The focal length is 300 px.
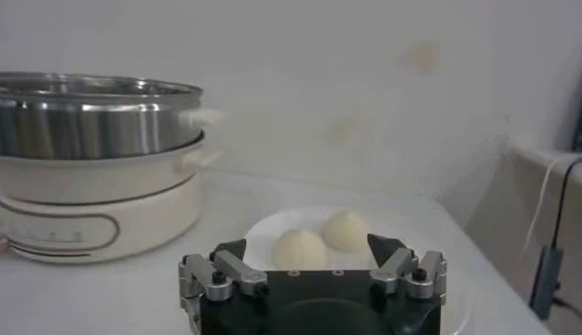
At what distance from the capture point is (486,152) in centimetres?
67.0

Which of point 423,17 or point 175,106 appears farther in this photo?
point 423,17

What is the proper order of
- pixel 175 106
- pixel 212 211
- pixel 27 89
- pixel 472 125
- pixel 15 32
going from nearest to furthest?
pixel 175 106
pixel 27 89
pixel 212 211
pixel 472 125
pixel 15 32

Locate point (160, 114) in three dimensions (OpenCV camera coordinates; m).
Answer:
(-0.154, -0.062, 0.361)

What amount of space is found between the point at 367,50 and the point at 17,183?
0.62 m

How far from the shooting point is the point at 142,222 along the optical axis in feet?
1.25

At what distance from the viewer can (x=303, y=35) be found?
0.66m

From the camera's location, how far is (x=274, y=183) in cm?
73.8

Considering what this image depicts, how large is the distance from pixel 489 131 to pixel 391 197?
256mm

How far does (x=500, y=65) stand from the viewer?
24.89 inches

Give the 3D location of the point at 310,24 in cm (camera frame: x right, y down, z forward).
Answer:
(4.2, -30.7, 65.5)

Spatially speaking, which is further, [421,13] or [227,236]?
[421,13]

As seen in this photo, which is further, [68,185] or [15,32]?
[15,32]

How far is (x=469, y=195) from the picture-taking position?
0.69 m

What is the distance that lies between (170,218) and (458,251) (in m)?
0.45

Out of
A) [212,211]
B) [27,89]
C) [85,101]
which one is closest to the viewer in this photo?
[85,101]

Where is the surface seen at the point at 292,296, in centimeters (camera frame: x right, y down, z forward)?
(0.1, 6.1, 14.3)

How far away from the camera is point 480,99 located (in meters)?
0.65

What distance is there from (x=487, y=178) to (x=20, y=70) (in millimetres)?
1146

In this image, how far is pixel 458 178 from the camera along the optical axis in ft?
2.25

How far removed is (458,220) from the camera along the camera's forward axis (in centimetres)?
70.5

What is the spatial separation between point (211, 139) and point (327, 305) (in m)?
0.64

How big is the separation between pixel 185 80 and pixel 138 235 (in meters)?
0.45
